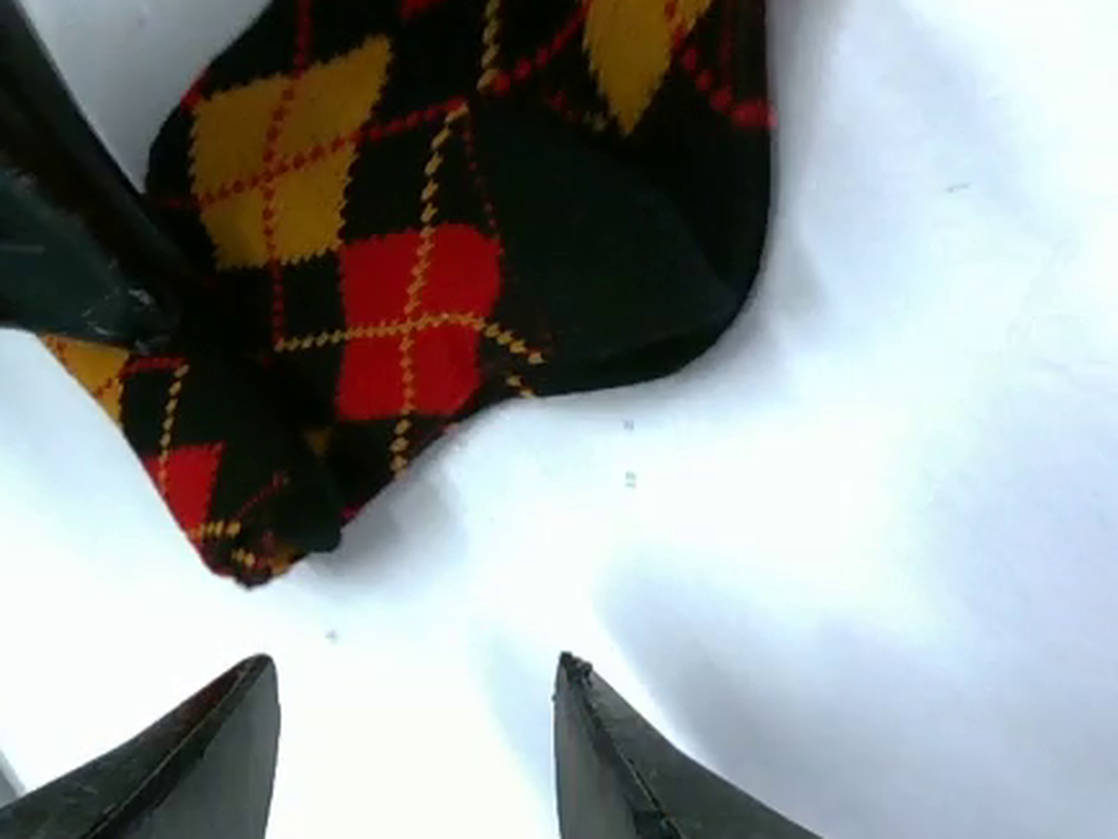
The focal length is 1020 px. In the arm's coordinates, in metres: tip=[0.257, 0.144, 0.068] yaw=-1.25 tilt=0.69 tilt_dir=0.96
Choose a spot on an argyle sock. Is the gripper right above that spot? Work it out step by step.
Argyle sock: pixel (464, 184)
Going straight down, the gripper lands at: (555, 566)
Error right in the image ~ -0.010 m
Error up in the image ~ 0.070 m
Image right, in the arm's axes = (cos(yaw), sin(yaw)) = (cos(-1.25), sin(-1.25)) = (0.315, -0.949)
Image up, in the arm's axes = (-sin(yaw), cos(yaw)) = (0.949, 0.315)
Move = error right * image right + error up * image up = -0.010 * (0.315, -0.949) + 0.070 * (0.949, 0.315) = (0.063, 0.032) m
Target = tip + move = (0.257, 0.144) + (0.063, 0.032) = (0.320, 0.176) m
Length of the move = sqrt(0.063**2 + 0.032**2) = 0.071 m
Lined up (within 0.02 m)? 0.071 >= 0.02, so no
